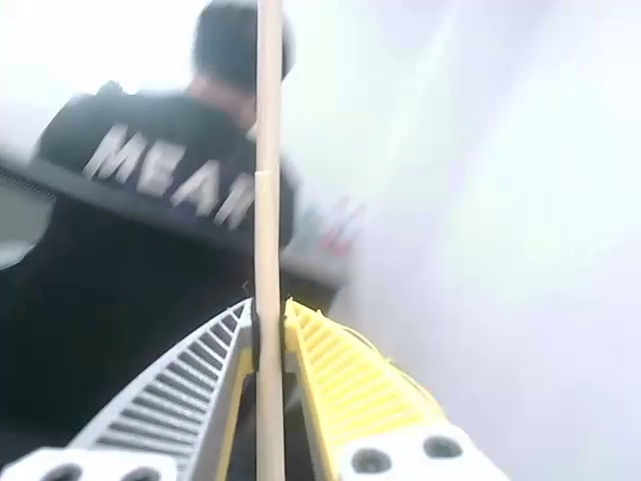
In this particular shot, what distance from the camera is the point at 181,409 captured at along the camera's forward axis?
3.37 inches

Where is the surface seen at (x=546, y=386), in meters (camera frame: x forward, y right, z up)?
(0.944, 0.489, -0.313)

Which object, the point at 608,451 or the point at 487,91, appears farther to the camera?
the point at 487,91

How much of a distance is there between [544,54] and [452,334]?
2.706ft

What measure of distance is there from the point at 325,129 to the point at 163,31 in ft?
2.151

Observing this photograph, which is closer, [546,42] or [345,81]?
[546,42]

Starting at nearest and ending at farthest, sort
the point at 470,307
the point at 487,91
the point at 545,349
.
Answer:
the point at 545,349
the point at 470,307
the point at 487,91

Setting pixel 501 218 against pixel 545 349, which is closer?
pixel 545 349

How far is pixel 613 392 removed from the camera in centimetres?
83.1

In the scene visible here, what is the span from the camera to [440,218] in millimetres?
1424

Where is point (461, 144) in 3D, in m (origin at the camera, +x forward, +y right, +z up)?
(1.460, 0.485, 0.286)

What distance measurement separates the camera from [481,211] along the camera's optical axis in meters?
1.287

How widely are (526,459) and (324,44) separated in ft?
4.725

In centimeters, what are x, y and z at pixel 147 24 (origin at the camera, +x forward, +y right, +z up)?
(156.0, -55.0, 71.5)

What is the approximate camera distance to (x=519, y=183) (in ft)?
3.957

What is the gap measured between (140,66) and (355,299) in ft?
3.620

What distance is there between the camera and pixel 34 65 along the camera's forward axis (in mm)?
1510

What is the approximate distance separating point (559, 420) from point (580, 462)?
82 millimetres

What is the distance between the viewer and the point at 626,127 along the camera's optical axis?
100.2cm

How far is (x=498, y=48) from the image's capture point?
4.808 feet

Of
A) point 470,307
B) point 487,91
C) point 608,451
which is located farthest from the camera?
point 487,91

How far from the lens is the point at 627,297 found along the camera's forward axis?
2.851 feet

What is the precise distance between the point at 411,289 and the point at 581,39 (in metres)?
0.817
